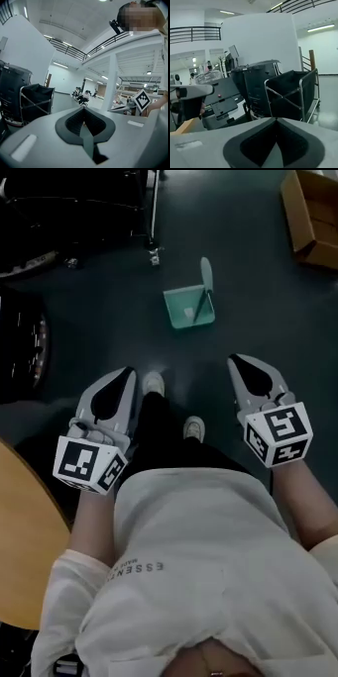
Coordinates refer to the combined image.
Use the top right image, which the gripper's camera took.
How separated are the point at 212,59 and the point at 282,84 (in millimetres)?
4359

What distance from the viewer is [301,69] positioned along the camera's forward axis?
149.3 cm

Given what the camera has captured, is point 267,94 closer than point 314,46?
Yes

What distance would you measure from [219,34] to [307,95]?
507.1 cm

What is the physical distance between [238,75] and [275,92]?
3.627 ft

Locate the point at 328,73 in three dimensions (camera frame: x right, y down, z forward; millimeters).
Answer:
(3458, -444, 2842)

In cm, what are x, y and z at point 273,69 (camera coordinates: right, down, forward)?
(31.2, -23.8, 128.6)

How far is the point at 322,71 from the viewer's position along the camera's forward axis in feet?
9.95

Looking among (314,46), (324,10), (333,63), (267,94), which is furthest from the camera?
(314,46)

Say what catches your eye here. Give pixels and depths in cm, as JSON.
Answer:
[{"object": "black cart", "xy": [290, 91], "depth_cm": 82.5}]

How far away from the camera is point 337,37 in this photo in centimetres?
201.9

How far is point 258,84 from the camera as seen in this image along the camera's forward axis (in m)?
1.27

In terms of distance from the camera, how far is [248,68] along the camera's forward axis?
4.179 feet

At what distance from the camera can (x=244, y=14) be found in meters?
4.62

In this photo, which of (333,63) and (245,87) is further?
(333,63)

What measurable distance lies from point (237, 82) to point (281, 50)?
3.999 feet

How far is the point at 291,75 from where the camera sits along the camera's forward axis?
4.721ft

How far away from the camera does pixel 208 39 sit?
3.94 meters
